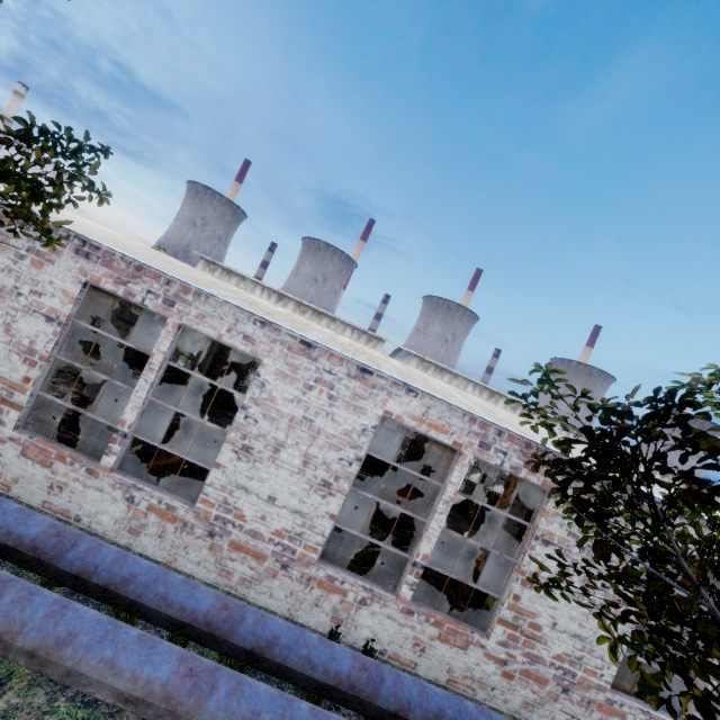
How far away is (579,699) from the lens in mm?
7047

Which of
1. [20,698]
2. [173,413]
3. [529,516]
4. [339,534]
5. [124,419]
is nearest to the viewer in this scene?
[20,698]

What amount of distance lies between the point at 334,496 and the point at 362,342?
74.7 ft

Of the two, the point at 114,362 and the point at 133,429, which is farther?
the point at 114,362

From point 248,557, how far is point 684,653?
6417 mm

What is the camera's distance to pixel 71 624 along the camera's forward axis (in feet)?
12.1

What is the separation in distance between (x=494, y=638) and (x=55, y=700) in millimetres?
6925

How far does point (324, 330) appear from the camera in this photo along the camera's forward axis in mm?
11234

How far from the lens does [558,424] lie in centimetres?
2977

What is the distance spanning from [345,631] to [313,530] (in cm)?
204

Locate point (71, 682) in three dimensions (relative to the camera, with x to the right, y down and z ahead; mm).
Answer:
(-2827, 3158, 3527)

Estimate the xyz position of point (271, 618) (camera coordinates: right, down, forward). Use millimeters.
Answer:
(-1207, 3530, 4922)

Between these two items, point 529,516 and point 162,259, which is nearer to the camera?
point 162,259

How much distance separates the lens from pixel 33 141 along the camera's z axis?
4754mm

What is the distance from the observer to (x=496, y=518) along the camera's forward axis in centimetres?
1041

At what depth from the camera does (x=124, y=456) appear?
23.4 ft

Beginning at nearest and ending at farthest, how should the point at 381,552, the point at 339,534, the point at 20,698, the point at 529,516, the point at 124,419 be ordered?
1. the point at 20,698
2. the point at 124,419
3. the point at 381,552
4. the point at 339,534
5. the point at 529,516

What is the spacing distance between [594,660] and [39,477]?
37.0ft

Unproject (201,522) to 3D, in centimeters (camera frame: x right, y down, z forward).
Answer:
(-302, 310, 688)

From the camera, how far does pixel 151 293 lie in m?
6.91

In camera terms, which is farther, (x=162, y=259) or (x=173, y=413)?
(x=173, y=413)

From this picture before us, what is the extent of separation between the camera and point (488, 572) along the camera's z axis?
10.1 m

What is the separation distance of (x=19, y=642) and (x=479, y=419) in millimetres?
6889
